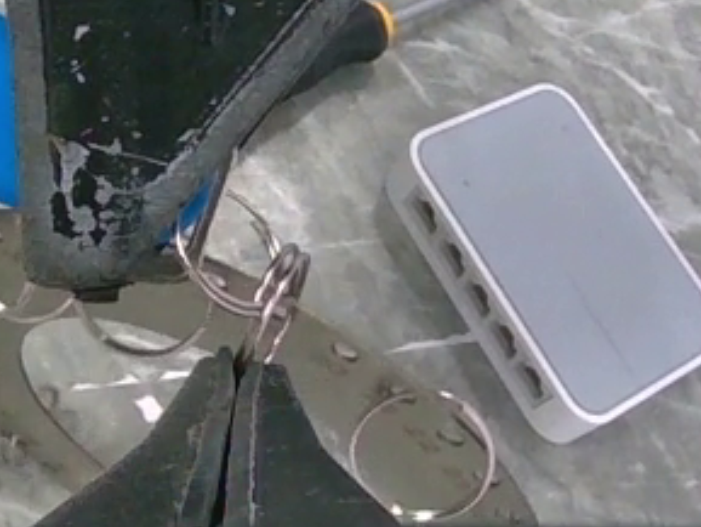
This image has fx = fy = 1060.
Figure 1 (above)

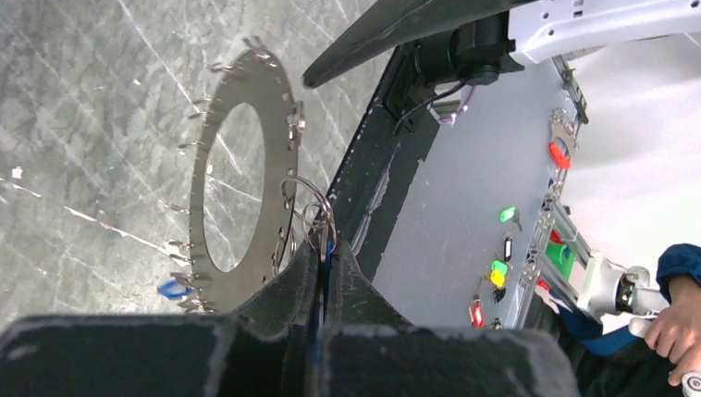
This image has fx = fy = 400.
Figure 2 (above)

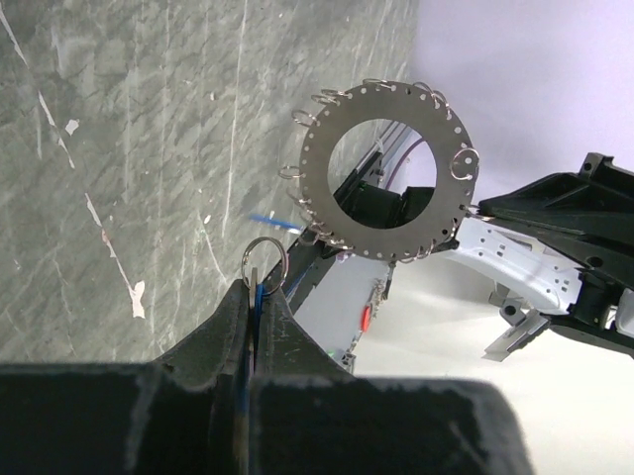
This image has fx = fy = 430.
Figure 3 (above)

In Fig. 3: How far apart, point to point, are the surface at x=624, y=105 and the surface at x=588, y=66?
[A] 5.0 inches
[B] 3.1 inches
B
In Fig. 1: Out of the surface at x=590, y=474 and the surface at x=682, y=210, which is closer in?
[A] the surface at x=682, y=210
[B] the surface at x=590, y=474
B
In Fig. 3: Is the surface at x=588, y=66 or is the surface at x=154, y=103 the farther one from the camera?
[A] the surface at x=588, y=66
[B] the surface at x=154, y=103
A
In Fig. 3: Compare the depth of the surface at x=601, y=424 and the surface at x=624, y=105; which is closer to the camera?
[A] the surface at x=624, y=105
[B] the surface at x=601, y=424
A
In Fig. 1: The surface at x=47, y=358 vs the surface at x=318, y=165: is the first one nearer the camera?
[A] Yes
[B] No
A
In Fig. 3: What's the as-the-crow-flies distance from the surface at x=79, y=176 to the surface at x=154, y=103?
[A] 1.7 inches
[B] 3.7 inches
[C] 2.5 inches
C
